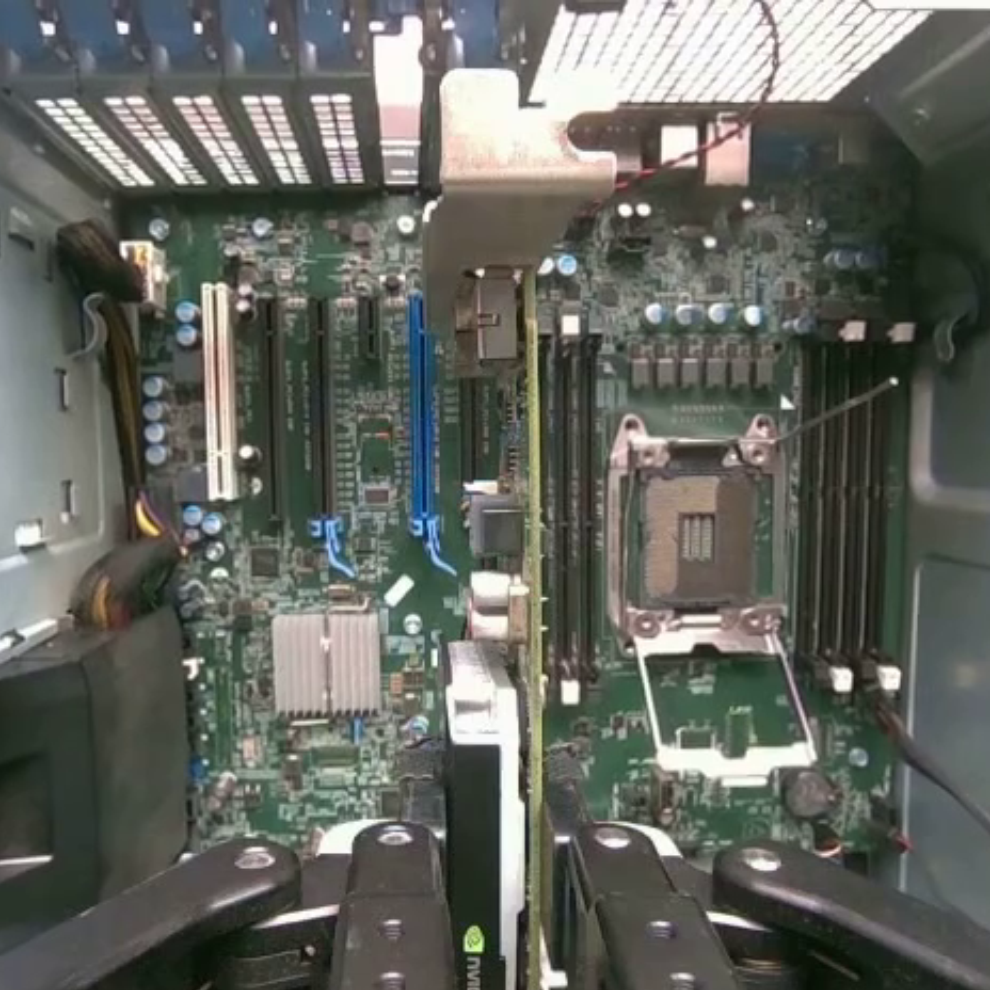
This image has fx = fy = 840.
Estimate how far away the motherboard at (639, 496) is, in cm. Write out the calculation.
Actual size ≈ 31.2 cm
Edge pixels: (156, 496), (901, 496)
Size in the image = 901 - 156 = 745 px
Distance = focal length · actual size / size in the image = 840 · 31.2 / 745 = 35.2 cm
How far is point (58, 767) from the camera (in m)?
0.232
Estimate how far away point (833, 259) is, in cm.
34.4
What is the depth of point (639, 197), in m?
0.341
